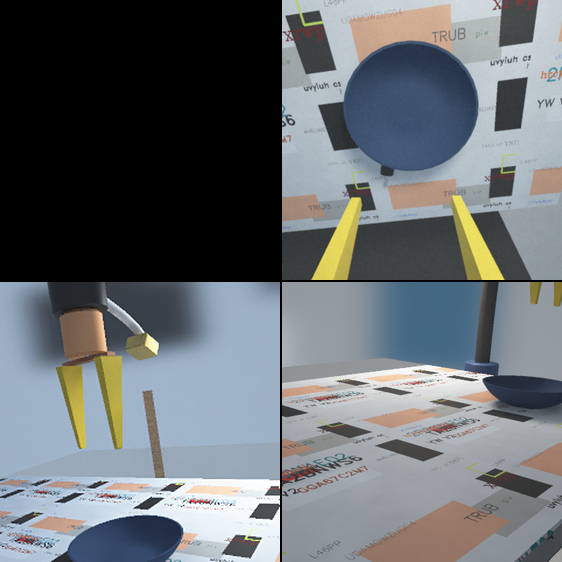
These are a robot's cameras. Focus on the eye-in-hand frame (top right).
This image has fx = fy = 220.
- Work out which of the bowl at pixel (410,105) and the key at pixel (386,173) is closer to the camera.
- the bowl
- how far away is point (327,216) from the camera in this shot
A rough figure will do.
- 15 inches
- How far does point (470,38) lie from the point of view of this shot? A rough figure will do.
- 11 inches
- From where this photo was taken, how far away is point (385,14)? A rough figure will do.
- 10 inches
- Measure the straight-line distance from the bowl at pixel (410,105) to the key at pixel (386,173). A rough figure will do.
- 5 inches
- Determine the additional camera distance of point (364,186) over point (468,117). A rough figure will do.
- 3 inches
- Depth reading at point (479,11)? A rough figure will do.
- 10 inches
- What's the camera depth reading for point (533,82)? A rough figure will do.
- 12 inches
